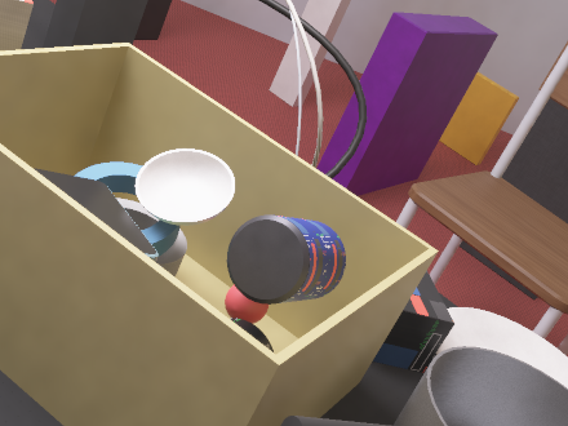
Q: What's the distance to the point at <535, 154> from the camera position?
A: Estimated at 2715 mm.
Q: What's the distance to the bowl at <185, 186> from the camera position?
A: Estimated at 838 mm.
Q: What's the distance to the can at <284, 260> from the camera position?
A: Estimated at 704 mm.
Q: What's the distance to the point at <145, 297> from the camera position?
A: Estimated at 597 mm.
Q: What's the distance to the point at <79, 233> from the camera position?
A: Estimated at 614 mm.
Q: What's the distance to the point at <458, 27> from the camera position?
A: Estimated at 2817 mm.
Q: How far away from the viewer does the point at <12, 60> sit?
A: It's 790 mm away.
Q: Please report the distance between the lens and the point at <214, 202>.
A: I'd estimate 826 mm.
